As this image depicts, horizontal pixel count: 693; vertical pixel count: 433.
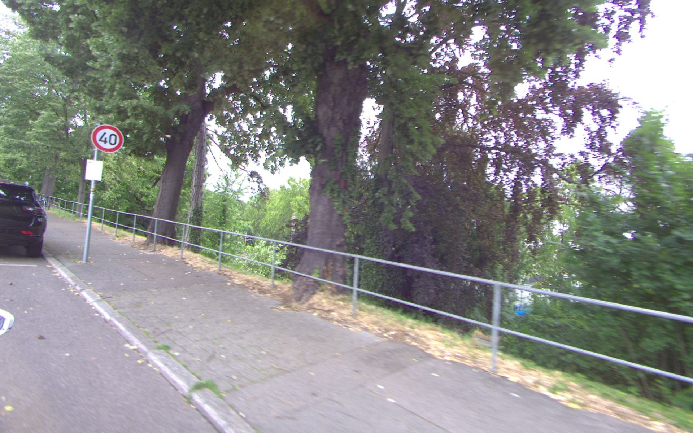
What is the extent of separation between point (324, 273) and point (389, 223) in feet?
9.43

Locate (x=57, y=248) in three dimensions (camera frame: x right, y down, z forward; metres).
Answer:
(-7.79, 0.58, 9.56)

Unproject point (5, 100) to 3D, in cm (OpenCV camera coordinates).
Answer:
(-1735, -611, 1802)

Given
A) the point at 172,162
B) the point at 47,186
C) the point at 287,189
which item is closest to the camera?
the point at 172,162

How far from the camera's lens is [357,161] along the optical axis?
6.32 meters

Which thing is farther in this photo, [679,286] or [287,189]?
[287,189]

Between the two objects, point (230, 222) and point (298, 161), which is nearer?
point (298, 161)

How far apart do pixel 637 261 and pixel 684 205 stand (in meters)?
0.83

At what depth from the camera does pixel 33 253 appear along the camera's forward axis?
787 centimetres

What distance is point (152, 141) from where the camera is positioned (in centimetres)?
1181

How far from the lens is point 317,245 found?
599cm

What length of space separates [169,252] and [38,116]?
16521 millimetres

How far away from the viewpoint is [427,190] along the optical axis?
1183cm

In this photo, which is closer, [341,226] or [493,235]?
[341,226]

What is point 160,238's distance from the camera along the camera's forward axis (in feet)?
37.6

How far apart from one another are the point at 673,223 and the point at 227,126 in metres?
14.3

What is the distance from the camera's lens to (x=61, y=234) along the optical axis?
12.8 m

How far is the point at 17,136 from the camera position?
17135 mm

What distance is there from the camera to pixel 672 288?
404 centimetres

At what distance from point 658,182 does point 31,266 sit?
1062cm

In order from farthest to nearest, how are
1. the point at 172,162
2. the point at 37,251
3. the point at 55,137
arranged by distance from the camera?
the point at 55,137 > the point at 172,162 > the point at 37,251

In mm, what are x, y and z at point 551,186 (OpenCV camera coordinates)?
(5015, -944, 8787)

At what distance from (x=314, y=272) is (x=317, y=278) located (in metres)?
0.17
